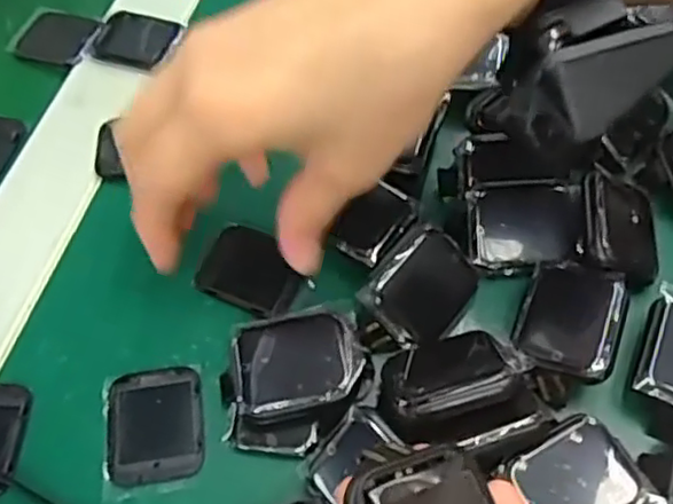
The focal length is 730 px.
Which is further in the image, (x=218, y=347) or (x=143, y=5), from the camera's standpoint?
(x=143, y=5)

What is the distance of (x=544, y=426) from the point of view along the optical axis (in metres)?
0.23

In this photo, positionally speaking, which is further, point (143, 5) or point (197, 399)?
point (143, 5)

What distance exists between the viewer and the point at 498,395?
0.23 meters

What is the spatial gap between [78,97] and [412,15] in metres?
0.20

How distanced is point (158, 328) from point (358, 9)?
0.481 ft

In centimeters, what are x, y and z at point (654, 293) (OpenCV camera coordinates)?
(12.1, 1.6, 27.1)

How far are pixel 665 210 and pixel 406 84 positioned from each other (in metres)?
0.15

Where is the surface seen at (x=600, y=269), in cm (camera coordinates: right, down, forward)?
(9.9, 0.7, 26.8)

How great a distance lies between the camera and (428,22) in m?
0.20

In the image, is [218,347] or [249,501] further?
[218,347]

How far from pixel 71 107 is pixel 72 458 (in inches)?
6.46

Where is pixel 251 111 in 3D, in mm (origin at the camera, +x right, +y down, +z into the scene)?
(-25, -41, 213)

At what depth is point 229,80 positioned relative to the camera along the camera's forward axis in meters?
0.21

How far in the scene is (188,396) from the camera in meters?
0.27

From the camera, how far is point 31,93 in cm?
40.6

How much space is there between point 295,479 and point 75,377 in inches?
3.64

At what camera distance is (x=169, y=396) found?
26.8 cm

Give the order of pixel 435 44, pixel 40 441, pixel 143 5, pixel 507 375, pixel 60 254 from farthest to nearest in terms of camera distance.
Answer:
pixel 143 5 → pixel 60 254 → pixel 40 441 → pixel 507 375 → pixel 435 44

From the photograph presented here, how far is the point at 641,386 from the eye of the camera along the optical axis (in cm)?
24.8

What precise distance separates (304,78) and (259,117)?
0.058ft

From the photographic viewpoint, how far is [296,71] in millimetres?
208

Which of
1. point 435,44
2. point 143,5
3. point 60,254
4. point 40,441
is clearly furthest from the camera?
point 143,5
